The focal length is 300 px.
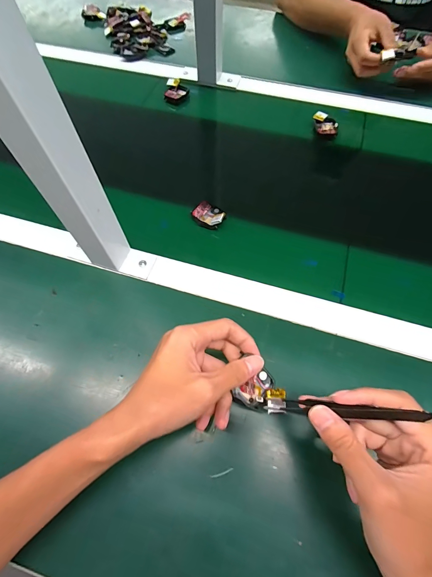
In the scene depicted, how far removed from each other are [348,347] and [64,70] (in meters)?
0.587

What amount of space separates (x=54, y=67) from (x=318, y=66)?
58.1cm

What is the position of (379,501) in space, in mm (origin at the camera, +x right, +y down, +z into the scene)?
(107, 139, 193)

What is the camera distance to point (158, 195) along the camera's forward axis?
72.0 centimetres

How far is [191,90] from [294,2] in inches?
12.91

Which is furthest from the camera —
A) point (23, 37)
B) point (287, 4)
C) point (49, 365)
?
point (287, 4)

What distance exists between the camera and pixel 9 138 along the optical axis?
23.3 centimetres

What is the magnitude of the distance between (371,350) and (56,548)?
14.74 inches

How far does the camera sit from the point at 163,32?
656 mm

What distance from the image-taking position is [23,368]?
1.114 feet

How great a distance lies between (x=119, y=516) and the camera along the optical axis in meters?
0.287

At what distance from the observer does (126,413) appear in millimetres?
233

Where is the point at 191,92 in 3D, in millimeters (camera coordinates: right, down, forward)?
(-48, -387, 585)

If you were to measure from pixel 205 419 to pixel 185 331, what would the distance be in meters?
0.082

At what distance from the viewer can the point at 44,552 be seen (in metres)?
0.263

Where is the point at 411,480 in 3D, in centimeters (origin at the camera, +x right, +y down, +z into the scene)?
(13.2, 12.9, 19.9)

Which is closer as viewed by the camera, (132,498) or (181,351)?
(181,351)

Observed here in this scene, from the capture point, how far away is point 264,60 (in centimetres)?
68.8

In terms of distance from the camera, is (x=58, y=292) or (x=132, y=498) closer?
(x=132, y=498)

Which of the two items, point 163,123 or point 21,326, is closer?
point 21,326

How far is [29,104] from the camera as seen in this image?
0.206 meters

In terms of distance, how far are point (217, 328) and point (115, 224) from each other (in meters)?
0.181

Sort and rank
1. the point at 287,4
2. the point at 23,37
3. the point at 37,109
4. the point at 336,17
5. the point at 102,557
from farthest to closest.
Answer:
the point at 287,4 → the point at 336,17 → the point at 102,557 → the point at 37,109 → the point at 23,37
